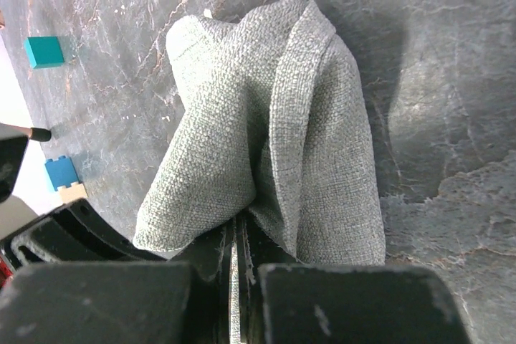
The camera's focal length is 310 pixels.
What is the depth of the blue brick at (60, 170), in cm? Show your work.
True size ≈ 3.7 cm
Edge pixels: (57, 159), (66, 186)
Apparent size = √((66 - 57)² + (186 - 159)²) = 28 px
Depth = focal length × true size / apparent size = 310 × 3.7 / 28 = 41.0 cm
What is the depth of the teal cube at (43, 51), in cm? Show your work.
True size ≈ 2.9 cm
Edge pixels: (42, 37), (45, 67)
Apparent size = √((45 - 42)² + (67 - 37)²) = 30 px
Depth = focal length × true size / apparent size = 310 × 2.9 / 30 = 30.0 cm
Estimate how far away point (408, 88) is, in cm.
9.0
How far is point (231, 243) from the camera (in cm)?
9.5
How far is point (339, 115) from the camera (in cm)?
9.6
